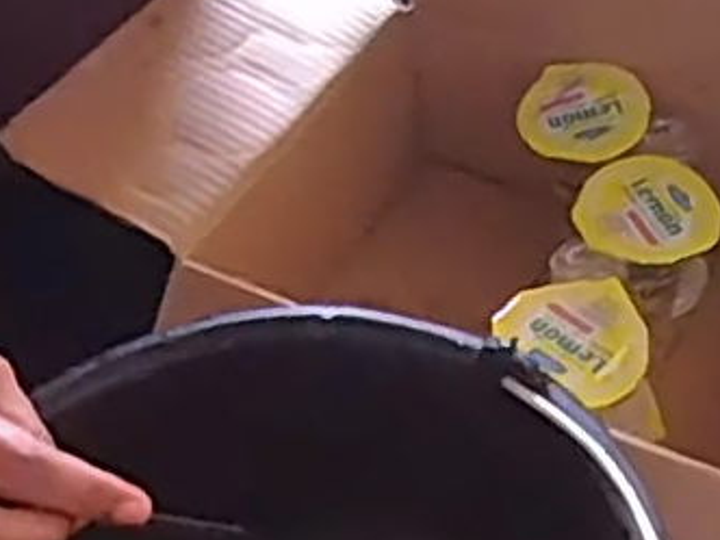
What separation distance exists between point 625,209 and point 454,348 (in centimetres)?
20.9

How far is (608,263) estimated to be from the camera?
25.80 inches

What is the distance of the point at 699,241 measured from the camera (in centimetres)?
66.9

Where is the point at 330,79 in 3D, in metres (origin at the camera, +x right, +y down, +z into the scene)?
(-0.016, -0.110, 0.754)

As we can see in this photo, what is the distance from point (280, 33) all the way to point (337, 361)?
1.007 feet

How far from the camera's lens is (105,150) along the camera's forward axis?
70.4 cm

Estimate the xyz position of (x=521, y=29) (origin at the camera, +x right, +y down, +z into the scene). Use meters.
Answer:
(0.096, -0.145, 0.769)

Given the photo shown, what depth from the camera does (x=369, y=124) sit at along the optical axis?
78.9 centimetres

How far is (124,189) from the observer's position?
0.690m

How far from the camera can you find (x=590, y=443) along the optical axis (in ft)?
1.501

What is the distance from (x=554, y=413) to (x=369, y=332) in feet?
0.271

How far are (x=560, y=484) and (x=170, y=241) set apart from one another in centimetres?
28.4

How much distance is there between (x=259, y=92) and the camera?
74.1 centimetres

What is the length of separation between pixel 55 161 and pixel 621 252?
11.50 inches

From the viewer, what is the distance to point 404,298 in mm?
794

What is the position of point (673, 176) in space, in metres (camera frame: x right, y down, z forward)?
(0.169, -0.050, 0.687)

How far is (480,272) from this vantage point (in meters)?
0.808
